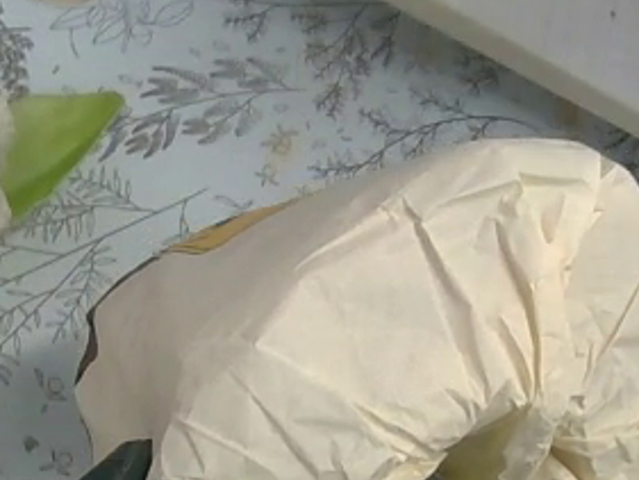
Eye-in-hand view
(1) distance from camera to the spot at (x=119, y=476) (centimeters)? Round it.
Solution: 12 centimeters
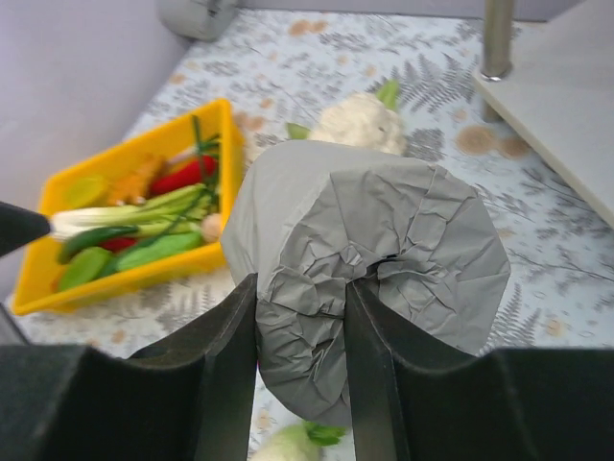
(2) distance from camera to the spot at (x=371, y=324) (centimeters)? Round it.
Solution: 9 centimeters
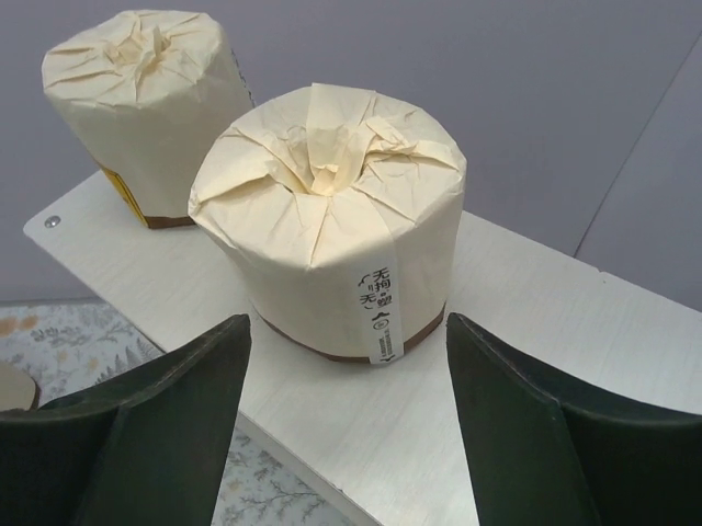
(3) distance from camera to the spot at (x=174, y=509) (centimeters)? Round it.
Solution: 9 centimeters
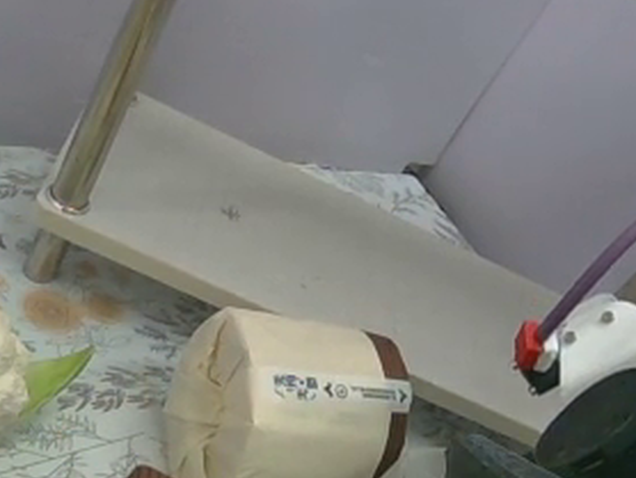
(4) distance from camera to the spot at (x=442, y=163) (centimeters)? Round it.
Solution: 106 centimeters
